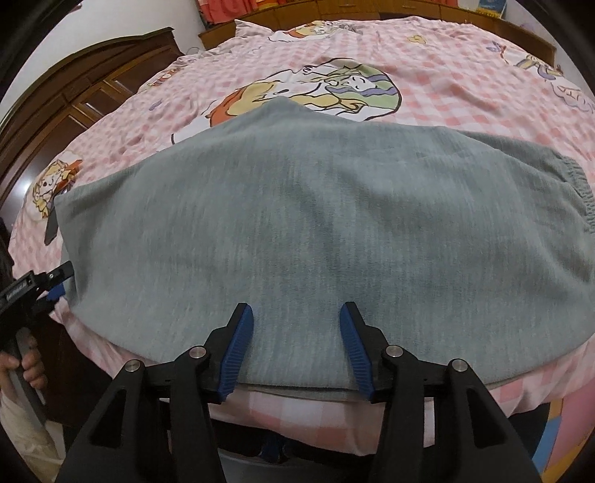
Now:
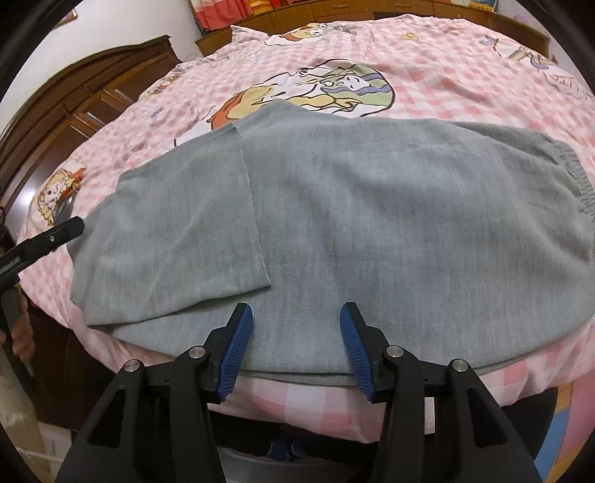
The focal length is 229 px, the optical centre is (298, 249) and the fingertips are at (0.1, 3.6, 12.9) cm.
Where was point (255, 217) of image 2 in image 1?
[254, 224]
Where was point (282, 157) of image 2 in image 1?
[284, 160]
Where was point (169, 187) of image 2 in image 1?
[164, 187]
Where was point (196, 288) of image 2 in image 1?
[193, 293]
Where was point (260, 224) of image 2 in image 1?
[259, 233]
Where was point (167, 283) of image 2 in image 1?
[162, 286]
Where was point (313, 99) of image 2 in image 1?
[317, 98]
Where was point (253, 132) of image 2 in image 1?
[253, 131]
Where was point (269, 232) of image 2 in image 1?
[269, 241]
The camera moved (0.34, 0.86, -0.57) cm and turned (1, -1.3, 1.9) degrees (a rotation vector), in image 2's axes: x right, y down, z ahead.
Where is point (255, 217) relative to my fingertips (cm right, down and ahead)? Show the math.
In image 1: (254, 224)
Lens distortion: small
Corrected for the turn = (254, 224) rotated by (-1, 1.3, -1.9) degrees = (259, 230)
Disparity in y = 230 - 217 = 13 px
Pixels from centre = 230 - 249 = -19 px
Depth = (focal length * move down - pixels from centre * move ahead) / disparity = (229 * 0.86 - (-19) * (-0.57)) / 13 = (196.94 - 10.83) / 13 = 186.11 / 13 = 14.3 cm
Right of the camera = (x - centre x) * depth / focal length = (255 - 298) * 14.3 / 229 = -2.7 cm
Down from the camera = (y - centre y) * depth / focal length = (217 - 249) * 14.3 / 229 = -2.0 cm
From the fingertips = (right, down, depth) - fingertips = (-2.7, -2.0, 14.3) - (0.1, 3.6, 12.9) = (-2.8, -5.6, 1.4) cm
Between the fingers? no
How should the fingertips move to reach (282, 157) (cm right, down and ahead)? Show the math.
In image 1: (284, 160)
Lens distortion: small
Corrected for the turn = (284, 160) rotated by (-1, 1.3, -1.9) degrees = (286, 165)
Disparity in y = 165 - 157 = 8 px, too small to triangulate
Depth ≈ 15.1 cm
Right of the camera ≈ -1.1 cm
Down from the camera ≈ -6.5 cm
From the fingertips = (right, down, depth) - fingertips = (-1.1, -6.5, 15.1) - (0.1, 3.6, 12.9) = (-1.2, -10.1, 2.2) cm
Between the fingers? no
